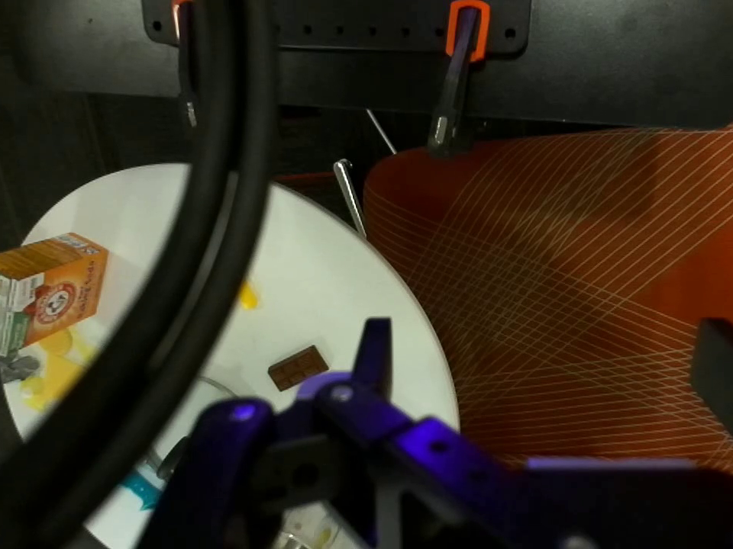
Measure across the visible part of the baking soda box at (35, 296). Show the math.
Physical span ≈ 9.7 cm
Edge pixels: (21, 247), (47, 335)
Span in the image = √((47 - 21)² + (335 - 247)²) = 92 px
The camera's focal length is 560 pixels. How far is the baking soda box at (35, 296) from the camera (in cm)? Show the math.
Depth = focal length · physical span / span in the image = 560 · 9.7 / 92 = 59.0 cm
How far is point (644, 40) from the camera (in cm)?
47.3
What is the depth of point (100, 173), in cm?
144.4
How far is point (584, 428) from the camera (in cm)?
91.2
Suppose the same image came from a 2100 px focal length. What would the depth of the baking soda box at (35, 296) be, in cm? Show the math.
Depth = focal length · physical span / span in the image = 2100 · 9.7 / 92 = 221.4 cm
